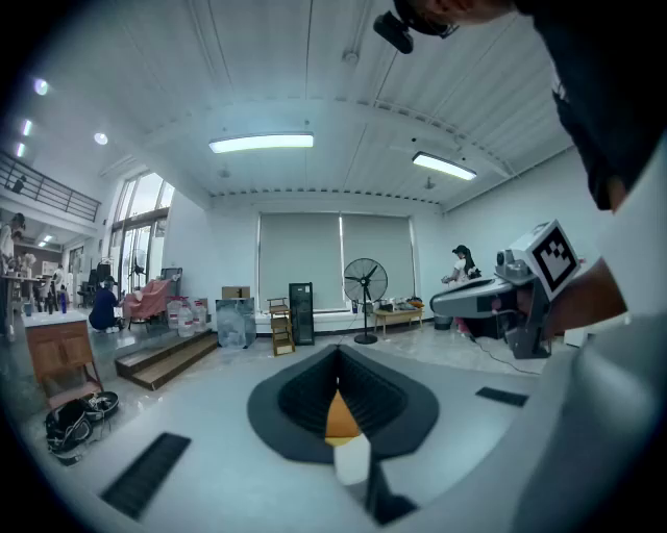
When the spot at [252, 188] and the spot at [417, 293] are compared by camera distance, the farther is the spot at [417, 293].
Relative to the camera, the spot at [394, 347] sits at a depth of 2.21m.
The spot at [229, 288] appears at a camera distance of 2.70m.
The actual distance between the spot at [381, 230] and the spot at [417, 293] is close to 1.69m.
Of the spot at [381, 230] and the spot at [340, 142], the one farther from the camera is the spot at [381, 230].
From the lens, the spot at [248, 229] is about 2.93m away.
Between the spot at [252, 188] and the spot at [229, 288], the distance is 2.03m.
